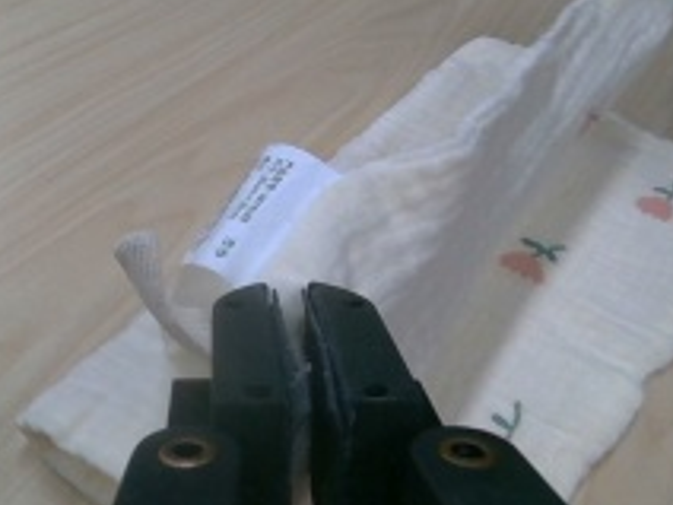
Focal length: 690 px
pixel (33, 49) camera distance: 12 inches
pixel (620, 166) z distance from camera: 13 inches
pixel (646, 163) camera range: 13 inches
lens-to-pixel (471, 350) distance: 9 inches
pixel (249, 36) distance from viewpoint: 14 inches
depth at pixel (620, 474): 8 inches
3D dist pixel (620, 166) to pixel (620, 474): 6 inches
